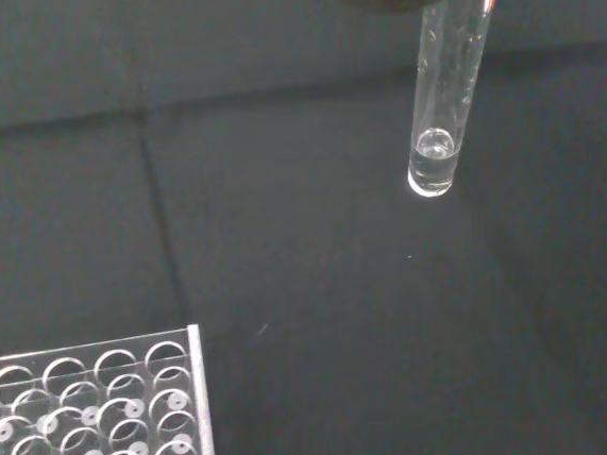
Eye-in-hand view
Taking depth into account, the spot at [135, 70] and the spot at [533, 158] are 0.319 m apart.
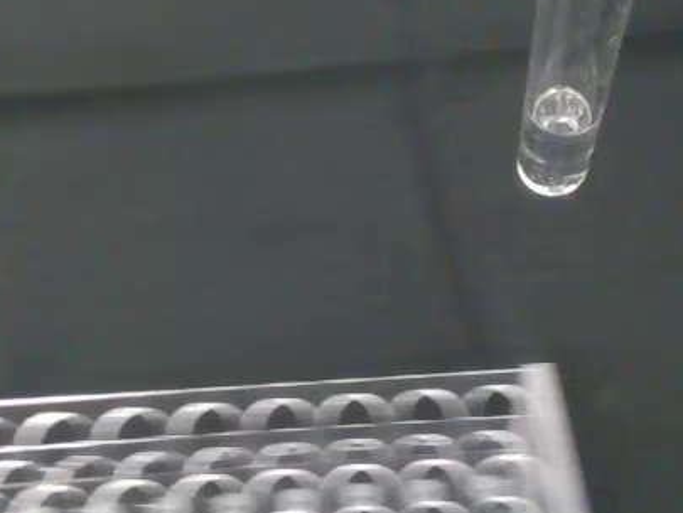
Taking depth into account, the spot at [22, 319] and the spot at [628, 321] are 0.255 m apart.
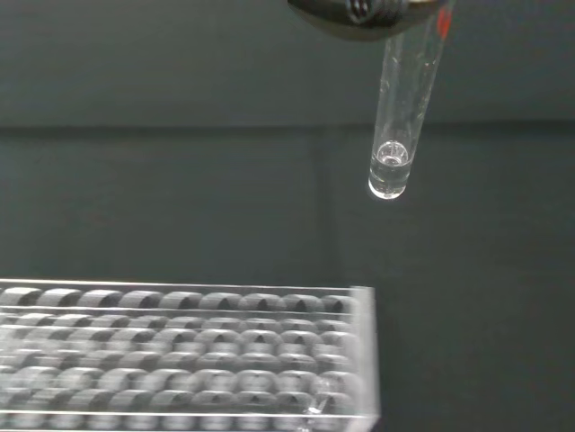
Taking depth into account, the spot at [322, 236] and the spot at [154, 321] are 0.149 m apart.
